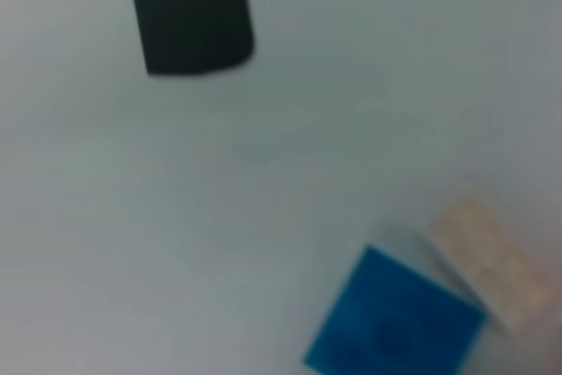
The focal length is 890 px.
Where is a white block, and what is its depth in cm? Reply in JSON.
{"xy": [517, 293], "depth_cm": 22.3}
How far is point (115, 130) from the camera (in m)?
0.234
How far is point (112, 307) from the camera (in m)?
0.224
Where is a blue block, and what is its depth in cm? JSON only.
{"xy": [394, 338], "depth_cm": 21.1}
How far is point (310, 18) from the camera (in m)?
0.242
